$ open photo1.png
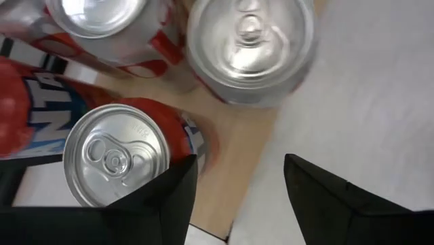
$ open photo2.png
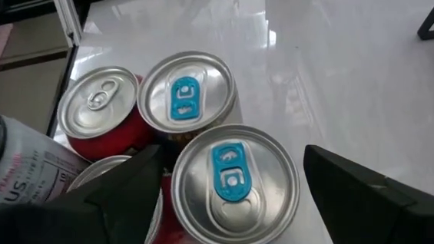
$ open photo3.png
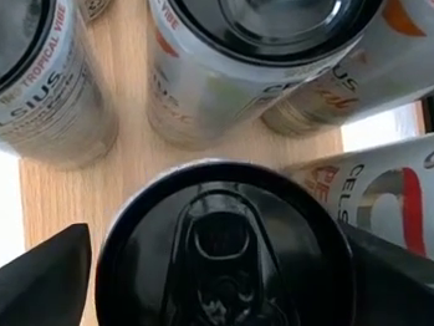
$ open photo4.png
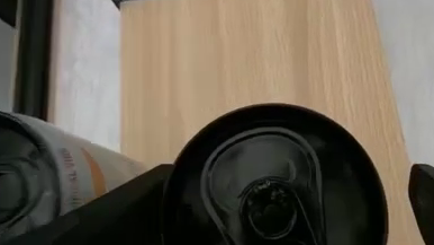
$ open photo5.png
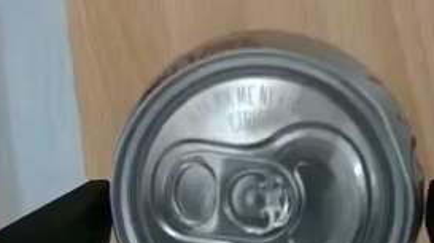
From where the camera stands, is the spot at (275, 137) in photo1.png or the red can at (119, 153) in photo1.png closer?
the red can at (119, 153) in photo1.png
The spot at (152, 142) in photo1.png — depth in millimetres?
101 mm
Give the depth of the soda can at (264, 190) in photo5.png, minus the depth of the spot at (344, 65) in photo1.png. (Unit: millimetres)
-157 mm
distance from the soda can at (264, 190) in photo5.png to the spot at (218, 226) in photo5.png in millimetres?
10 mm
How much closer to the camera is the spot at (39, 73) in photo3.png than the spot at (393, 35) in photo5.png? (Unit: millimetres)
118 mm
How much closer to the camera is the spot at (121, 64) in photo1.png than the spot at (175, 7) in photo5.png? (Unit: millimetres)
93 mm
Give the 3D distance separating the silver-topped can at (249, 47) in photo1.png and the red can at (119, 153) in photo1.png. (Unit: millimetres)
76 mm
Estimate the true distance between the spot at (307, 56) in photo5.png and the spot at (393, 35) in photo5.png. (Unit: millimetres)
127 mm
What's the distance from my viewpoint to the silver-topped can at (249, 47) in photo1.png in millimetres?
95 mm
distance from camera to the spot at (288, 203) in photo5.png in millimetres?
90 mm
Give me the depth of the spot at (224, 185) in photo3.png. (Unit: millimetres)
86 mm
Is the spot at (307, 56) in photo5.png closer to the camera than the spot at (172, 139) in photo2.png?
yes
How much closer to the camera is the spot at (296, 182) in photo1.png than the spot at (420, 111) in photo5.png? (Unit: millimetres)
115 mm
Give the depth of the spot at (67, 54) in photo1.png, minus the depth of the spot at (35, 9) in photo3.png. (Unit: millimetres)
78 mm
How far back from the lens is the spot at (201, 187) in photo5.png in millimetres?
92 mm
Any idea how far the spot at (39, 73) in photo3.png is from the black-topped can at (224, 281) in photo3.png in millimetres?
61 mm
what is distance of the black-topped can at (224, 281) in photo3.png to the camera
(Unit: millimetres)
83 mm
